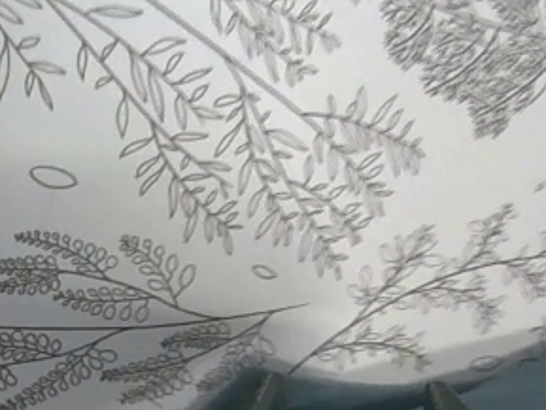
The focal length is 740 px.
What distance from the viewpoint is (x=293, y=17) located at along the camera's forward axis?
0.507 ft

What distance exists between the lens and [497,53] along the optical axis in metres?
0.18

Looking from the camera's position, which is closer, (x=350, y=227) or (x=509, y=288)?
(x=350, y=227)

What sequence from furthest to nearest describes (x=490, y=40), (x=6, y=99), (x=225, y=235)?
(x=490, y=40) > (x=225, y=235) > (x=6, y=99)

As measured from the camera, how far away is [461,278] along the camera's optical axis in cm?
18.7

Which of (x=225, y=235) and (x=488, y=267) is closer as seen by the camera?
(x=225, y=235)

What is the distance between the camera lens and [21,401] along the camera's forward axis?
14.4cm

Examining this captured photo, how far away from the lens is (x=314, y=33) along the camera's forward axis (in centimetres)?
15.7

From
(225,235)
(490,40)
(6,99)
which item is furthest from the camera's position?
(490,40)

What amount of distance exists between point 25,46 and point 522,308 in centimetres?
14.0

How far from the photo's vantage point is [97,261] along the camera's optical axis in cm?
14.6

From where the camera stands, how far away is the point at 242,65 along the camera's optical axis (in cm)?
15.1

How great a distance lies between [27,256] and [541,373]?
138 mm

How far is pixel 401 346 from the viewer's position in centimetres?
18.3

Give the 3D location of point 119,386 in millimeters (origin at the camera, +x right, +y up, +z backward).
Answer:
(-31, -37, -152)

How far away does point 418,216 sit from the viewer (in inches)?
6.99

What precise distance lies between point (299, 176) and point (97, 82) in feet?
0.15

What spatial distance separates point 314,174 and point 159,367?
0.05 metres

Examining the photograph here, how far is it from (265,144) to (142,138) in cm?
2.5

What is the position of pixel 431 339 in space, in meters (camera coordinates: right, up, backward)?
(0.041, -0.034, -0.186)

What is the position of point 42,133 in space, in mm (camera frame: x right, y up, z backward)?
(-40, 12, -138)

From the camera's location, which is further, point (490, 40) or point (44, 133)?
point (490, 40)

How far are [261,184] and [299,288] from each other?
26 millimetres
